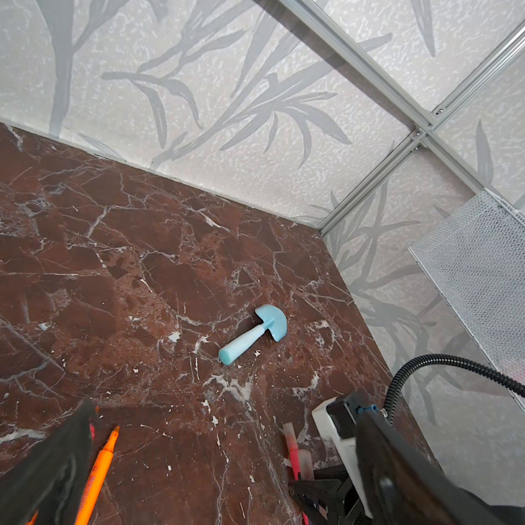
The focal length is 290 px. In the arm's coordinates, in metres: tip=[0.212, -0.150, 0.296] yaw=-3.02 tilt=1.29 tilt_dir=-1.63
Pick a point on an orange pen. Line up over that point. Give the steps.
Orange pen: pixel (106, 454)
Where the gripper would land: (52, 523)
Gap right in the picture ≈ 0.032 m
Gap up in the picture ≈ 0.053 m
Picture right, in the arm's axes = (cos(yaw), sin(yaw)) = (cos(-3.02), sin(-3.02)) = (-0.993, -0.121)
Picture up, in the arm's axes = (-sin(yaw), cos(yaw)) = (0.121, -0.993)
Move = gap right × picture right + gap up × picture up = 0.032 × (-0.993, -0.121) + 0.053 × (0.121, -0.993) = (-0.025, -0.057) m
New position = tip + move = (0.212, -0.150) + (-0.025, -0.057) = (0.187, -0.207) m
Distance to move = √((-0.025)² + (-0.057)²) = 0.062 m
Lined up before moving (within 0.02 m)? 0.062 ≥ 0.02, so no
